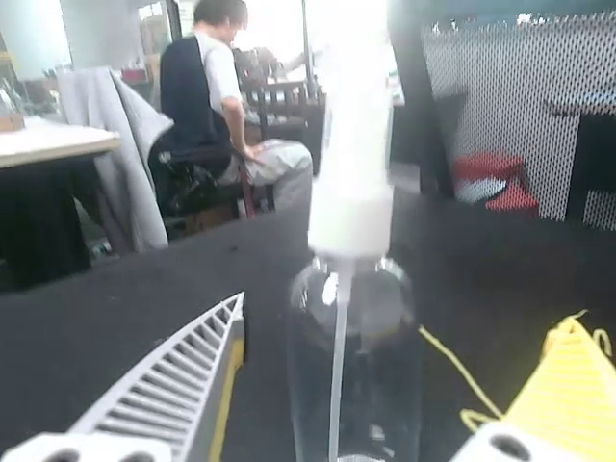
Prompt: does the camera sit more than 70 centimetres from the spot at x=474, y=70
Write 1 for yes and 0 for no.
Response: 0

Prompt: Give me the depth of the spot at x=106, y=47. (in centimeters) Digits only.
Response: 254.2

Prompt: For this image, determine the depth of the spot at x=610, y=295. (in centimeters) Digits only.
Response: 31.1

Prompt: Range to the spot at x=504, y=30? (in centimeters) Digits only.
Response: 36.6

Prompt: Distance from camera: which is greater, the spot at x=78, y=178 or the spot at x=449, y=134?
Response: spot at x=78, y=178

